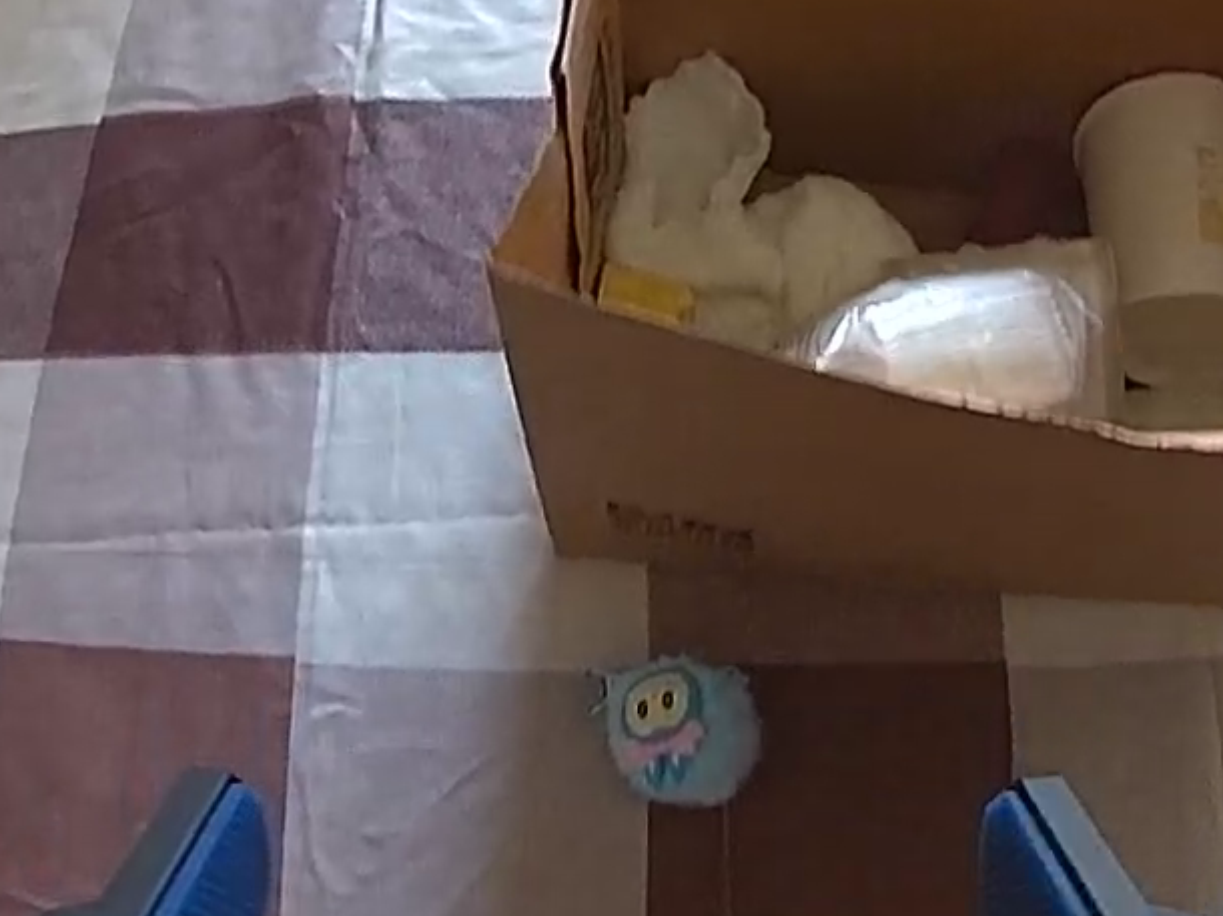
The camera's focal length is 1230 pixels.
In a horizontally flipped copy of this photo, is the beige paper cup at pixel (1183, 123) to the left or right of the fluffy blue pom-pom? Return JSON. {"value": "left"}
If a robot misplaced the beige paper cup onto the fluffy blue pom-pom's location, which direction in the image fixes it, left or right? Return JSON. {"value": "right"}
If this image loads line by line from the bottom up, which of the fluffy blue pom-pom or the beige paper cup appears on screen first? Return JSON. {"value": "the fluffy blue pom-pom"}
